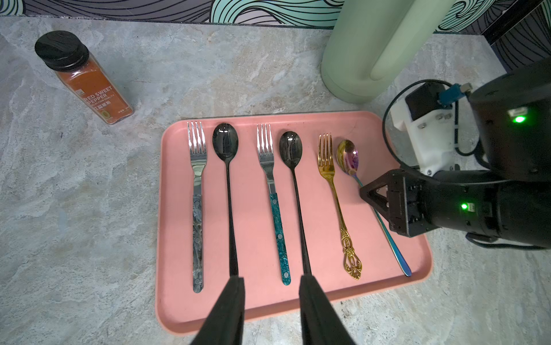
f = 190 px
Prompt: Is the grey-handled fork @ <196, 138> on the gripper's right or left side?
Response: left

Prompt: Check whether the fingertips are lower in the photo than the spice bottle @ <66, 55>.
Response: yes

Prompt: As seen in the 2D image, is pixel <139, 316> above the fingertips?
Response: no

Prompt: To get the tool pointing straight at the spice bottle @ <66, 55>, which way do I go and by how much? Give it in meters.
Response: left by 0.226 and up by 0.101

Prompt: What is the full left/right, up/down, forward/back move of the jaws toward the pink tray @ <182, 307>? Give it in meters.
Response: left by 0.109, down by 0.152 and forward by 0.078

